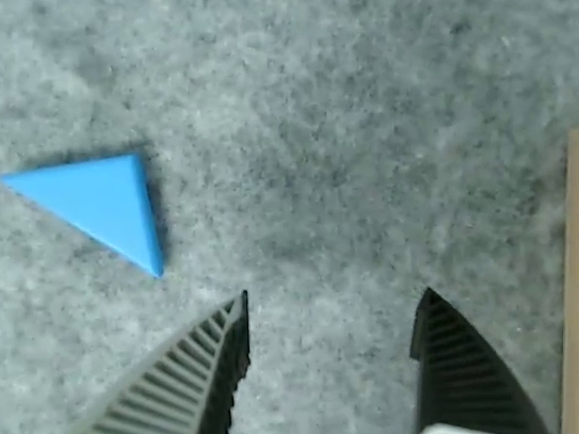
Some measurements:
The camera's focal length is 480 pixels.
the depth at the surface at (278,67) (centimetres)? The camera is 12.6 centimetres from the surface at (278,67).
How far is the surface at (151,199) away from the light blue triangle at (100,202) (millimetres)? About 13 millimetres.
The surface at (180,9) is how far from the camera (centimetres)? Estimated at 12.3 centimetres.
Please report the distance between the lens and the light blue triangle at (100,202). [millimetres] 127 millimetres or so.
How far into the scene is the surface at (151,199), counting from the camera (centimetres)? 13.3 centimetres.
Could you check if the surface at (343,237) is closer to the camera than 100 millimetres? No.
